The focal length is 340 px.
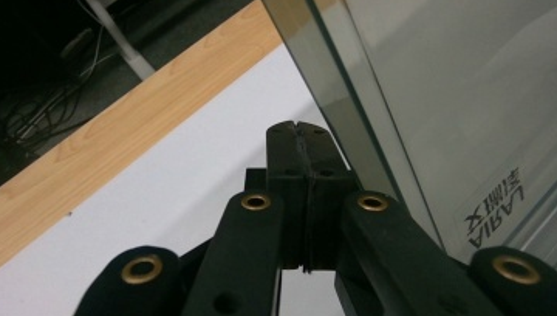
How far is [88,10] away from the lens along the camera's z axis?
4.218 feet

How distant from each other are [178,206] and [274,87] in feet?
0.34

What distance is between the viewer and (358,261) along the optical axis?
0.246 feet

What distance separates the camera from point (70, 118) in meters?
1.36

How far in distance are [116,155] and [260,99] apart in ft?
0.41

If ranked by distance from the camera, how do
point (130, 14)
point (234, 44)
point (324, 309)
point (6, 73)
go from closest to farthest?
point (324, 309) → point (234, 44) → point (6, 73) → point (130, 14)

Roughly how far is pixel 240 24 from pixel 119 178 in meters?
0.19

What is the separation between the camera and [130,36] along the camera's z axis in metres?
1.59

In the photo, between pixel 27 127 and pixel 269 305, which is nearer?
pixel 269 305

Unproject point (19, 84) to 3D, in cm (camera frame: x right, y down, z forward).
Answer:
(-102.7, -29.1, 130.6)

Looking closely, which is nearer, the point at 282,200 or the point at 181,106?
the point at 282,200

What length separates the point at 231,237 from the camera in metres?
0.07

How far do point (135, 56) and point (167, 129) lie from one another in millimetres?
1340

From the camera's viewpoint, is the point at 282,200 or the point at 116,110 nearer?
the point at 282,200

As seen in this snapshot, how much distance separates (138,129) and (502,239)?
254mm

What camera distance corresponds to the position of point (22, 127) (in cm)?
138.8

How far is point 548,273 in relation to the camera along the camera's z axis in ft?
0.20

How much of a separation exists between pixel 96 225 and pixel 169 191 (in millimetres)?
50

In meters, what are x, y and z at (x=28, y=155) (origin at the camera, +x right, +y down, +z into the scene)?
(-0.955, -0.009, 1.255)

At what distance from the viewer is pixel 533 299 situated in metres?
0.05

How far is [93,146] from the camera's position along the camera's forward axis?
27.5 cm

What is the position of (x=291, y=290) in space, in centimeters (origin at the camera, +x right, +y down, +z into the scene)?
(0.6, 6.3, 15.8)

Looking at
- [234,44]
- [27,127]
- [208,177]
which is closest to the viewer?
[208,177]
